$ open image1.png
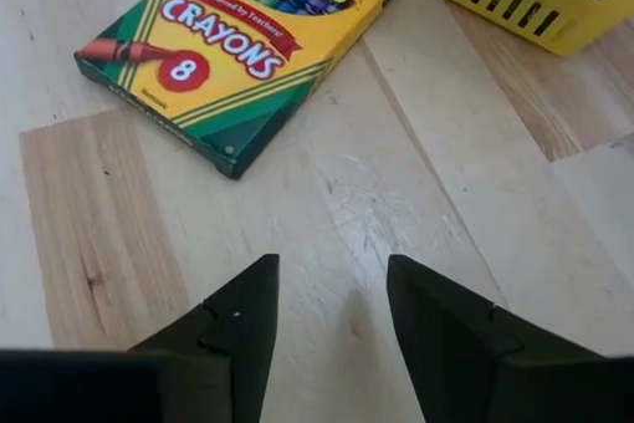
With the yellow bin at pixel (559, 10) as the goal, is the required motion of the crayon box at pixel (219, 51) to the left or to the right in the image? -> Right
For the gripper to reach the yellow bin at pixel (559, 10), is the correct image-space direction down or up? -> Up
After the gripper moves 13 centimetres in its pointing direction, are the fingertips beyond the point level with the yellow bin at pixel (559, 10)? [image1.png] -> Yes
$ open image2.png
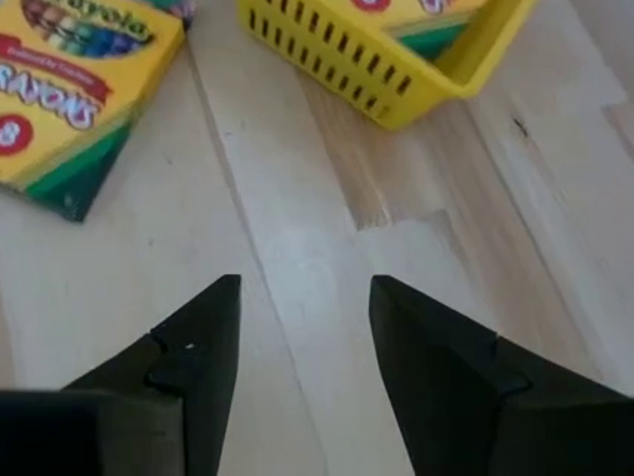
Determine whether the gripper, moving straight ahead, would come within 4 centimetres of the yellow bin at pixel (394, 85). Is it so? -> No
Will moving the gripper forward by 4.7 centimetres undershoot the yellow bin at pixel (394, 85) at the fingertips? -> Yes
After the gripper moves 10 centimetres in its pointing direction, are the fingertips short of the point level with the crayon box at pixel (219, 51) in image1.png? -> No
